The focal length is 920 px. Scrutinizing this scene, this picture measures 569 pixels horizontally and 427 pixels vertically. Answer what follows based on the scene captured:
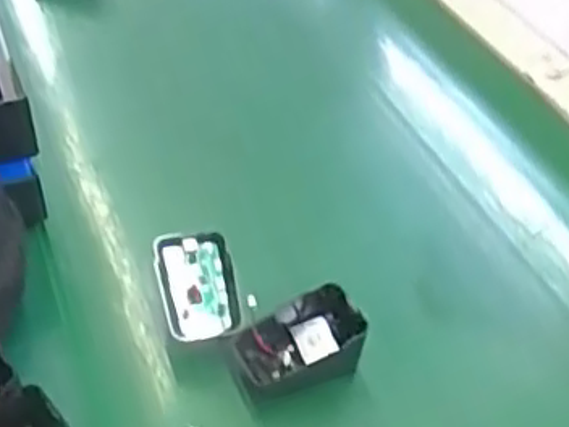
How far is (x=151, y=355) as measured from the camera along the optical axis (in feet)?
1.704

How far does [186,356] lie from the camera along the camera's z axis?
1.721 ft

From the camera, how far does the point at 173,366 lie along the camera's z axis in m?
0.523

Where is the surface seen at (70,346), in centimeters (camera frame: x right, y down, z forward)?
(-12.3, 7.7, 51.9)

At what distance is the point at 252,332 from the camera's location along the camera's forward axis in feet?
1.679

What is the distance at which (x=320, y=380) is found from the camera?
1.667 feet

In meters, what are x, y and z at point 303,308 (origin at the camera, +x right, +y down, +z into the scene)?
(0.010, 0.054, 0.525)

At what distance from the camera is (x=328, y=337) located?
1.723ft

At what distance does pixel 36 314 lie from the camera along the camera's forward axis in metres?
0.520

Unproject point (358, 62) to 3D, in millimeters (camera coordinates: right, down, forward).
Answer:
(94, -196, 1241)

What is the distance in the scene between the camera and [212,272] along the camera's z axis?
0.541 metres

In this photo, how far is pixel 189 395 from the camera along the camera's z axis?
504mm
